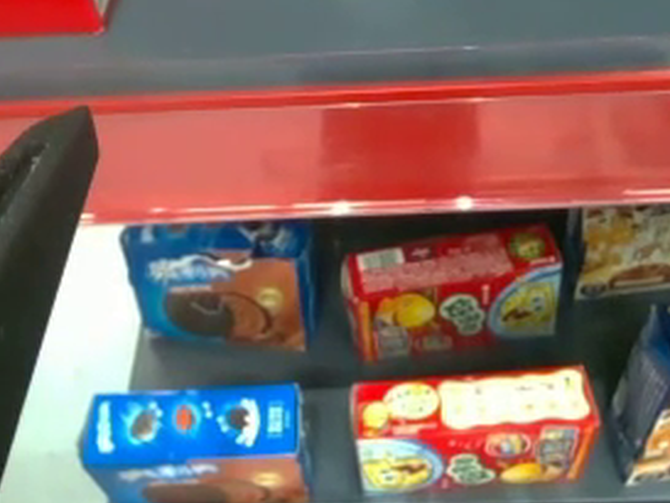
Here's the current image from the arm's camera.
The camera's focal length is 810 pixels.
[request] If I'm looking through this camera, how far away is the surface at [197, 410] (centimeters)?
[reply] 50.6 cm
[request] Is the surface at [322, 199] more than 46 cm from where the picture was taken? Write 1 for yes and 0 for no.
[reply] 0
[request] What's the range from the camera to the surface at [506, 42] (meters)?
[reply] 0.233 m
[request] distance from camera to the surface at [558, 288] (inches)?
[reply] 24.0 in
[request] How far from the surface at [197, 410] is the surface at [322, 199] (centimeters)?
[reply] 29.1 cm
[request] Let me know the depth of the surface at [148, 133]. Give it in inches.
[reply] 9.6 in
